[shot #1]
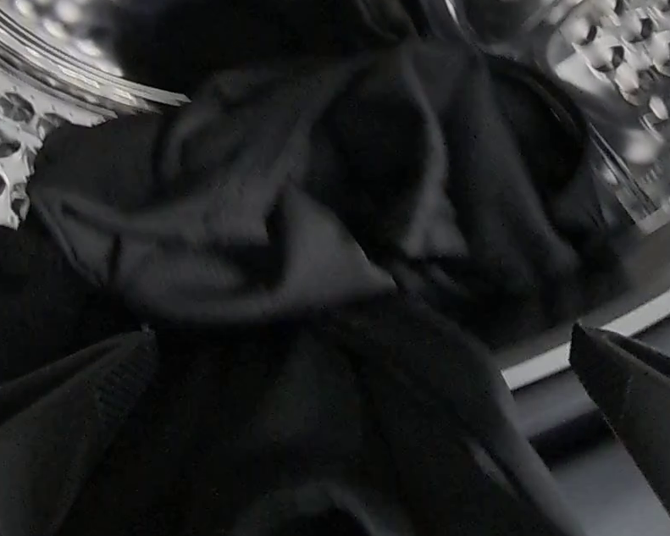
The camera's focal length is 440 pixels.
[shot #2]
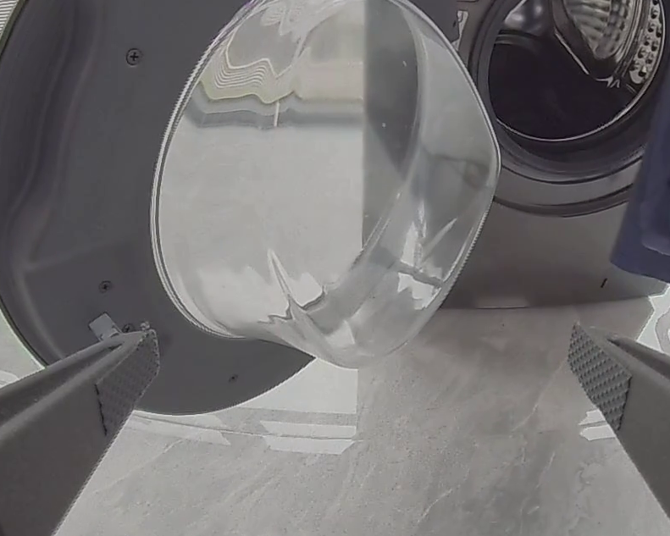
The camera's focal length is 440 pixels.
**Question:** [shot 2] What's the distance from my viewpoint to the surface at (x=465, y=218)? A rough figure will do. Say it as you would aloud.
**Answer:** Thirty-eight centimetres

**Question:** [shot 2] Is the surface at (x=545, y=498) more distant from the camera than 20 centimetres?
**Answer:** Yes

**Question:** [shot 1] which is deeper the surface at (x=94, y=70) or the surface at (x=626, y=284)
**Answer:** The surface at (x=94, y=70)

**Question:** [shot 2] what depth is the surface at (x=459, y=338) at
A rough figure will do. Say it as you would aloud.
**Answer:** Seventy-seven centimetres

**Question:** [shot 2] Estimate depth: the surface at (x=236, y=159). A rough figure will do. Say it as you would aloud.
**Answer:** Twenty-four centimetres

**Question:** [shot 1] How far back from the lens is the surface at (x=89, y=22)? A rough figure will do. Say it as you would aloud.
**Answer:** Twenty-two centimetres

